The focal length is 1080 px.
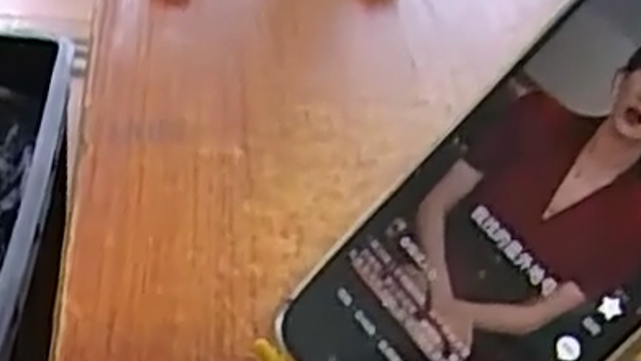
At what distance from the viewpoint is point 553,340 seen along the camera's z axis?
0.28m

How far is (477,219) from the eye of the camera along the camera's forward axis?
0.30 metres

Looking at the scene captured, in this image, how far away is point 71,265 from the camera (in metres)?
0.39

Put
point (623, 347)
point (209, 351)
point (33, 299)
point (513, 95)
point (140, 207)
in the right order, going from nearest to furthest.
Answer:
point (623, 347)
point (513, 95)
point (209, 351)
point (140, 207)
point (33, 299)

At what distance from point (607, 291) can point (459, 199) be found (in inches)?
1.90

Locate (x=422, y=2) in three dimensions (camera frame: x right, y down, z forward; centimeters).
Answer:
(5.6, -9.8, 59.5)

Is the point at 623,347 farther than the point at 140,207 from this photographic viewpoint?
No

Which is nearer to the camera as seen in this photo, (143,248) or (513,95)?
(513,95)

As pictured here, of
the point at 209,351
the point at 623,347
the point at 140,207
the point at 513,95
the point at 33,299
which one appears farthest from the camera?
the point at 33,299

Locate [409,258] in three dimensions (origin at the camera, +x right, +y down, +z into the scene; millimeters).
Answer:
(25, 22, 305)

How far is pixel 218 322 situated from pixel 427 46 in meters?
0.23

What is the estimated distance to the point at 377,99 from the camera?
506 mm

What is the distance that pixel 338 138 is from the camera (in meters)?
0.47

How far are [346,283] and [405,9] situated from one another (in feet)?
1.01

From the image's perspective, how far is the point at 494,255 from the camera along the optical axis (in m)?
0.29

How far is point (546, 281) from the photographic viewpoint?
28.4 cm

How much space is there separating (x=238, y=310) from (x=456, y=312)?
0.366 feet

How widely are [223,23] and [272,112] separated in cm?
10.0

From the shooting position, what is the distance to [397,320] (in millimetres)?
303

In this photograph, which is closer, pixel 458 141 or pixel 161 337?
pixel 458 141

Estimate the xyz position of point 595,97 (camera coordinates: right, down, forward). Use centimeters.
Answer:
(7.4, -2.2, 29.2)

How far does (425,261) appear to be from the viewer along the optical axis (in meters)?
0.30

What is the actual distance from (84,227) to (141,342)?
2.38 inches
